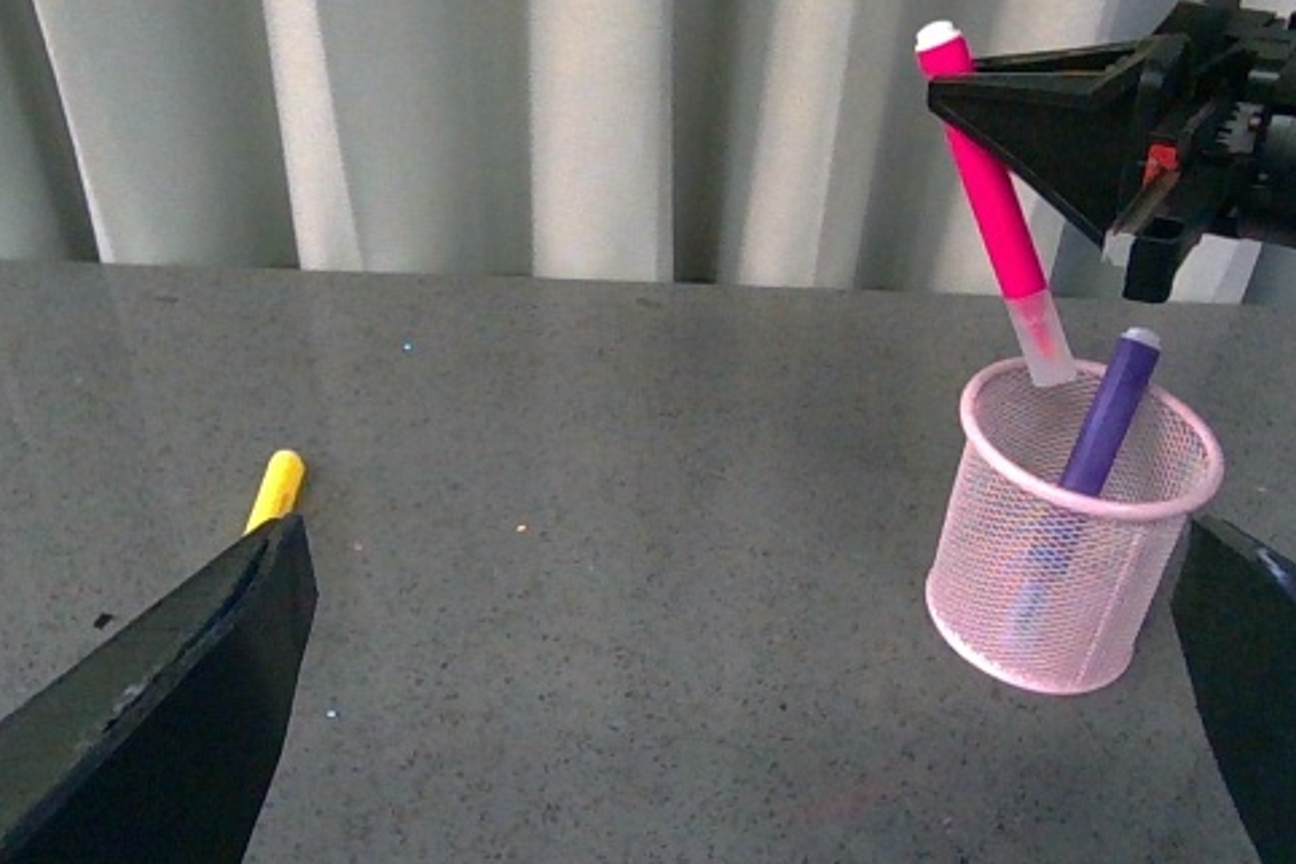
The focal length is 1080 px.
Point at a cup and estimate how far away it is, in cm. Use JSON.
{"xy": [1045, 575], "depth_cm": 37.3}
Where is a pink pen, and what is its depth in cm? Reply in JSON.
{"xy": [943, 52], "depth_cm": 30.1}
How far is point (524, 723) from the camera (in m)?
0.381
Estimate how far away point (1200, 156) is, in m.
0.269
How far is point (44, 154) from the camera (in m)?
0.656
